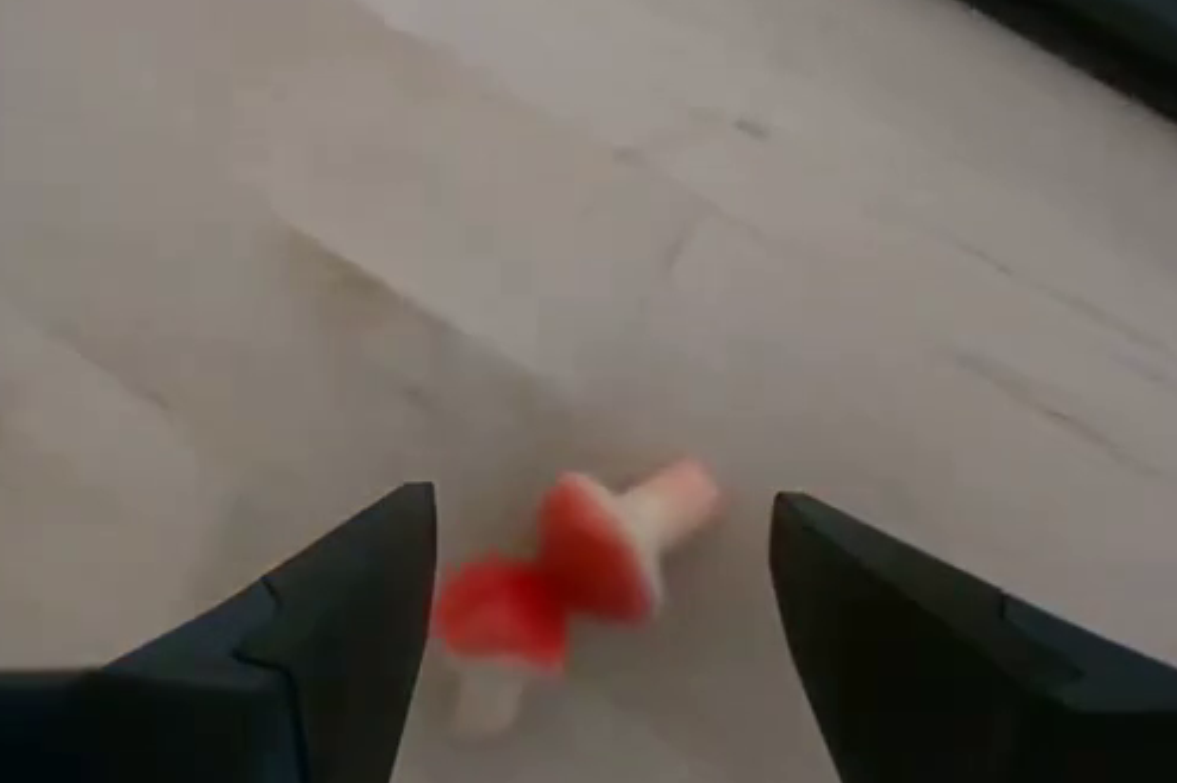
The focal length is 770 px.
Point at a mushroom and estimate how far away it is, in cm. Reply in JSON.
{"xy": [613, 535], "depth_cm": 13.7}
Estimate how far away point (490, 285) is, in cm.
15.9
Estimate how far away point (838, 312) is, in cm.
15.5
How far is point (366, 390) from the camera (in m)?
0.159
